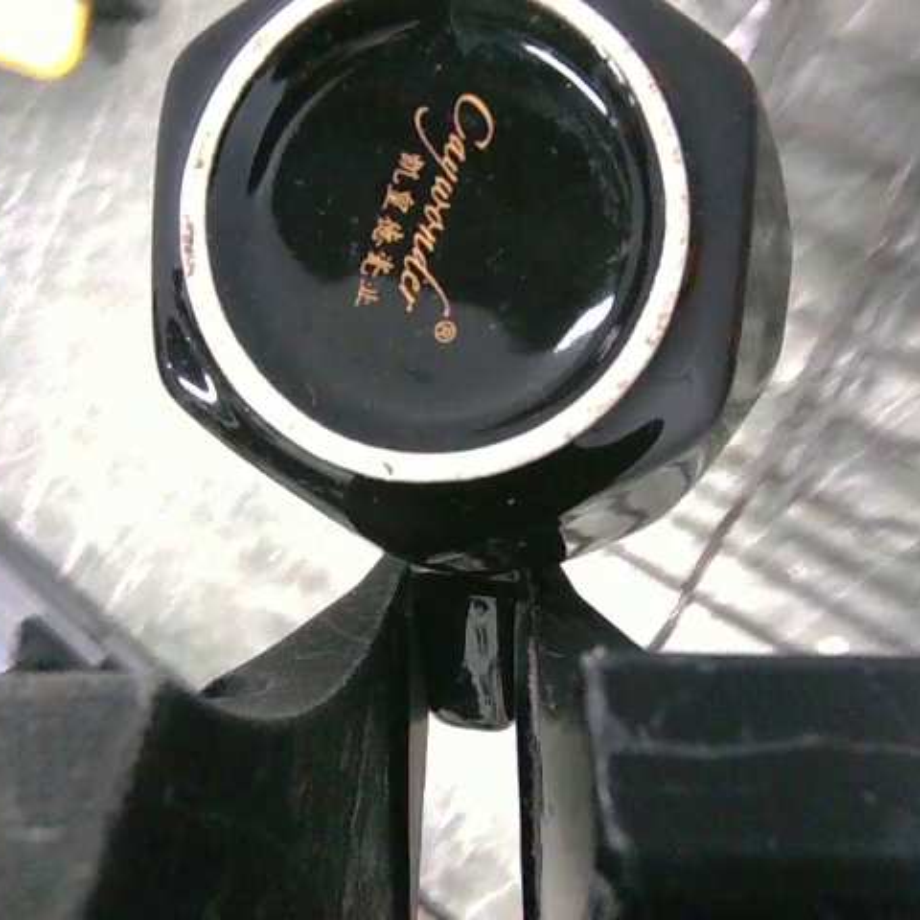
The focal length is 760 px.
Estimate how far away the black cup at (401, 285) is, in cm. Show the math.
Real size ~ 7.9 cm
Endpoints: (154, 285), (786, 285)
Size in pixels = 786 - 154 = 632 px
Depth = focal length * real size / size in pixels = 760 * 7.9 / 632 = 9.5 cm
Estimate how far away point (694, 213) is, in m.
0.081
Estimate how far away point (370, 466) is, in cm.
8.4
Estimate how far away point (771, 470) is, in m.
0.282
